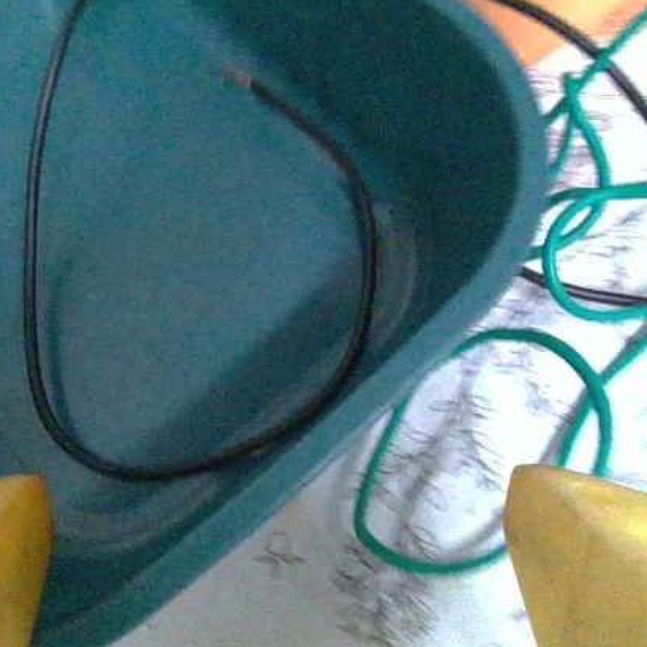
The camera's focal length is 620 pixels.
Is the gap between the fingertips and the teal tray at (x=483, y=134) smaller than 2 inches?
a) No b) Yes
a
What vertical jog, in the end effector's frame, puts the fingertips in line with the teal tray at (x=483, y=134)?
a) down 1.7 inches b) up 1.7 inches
b
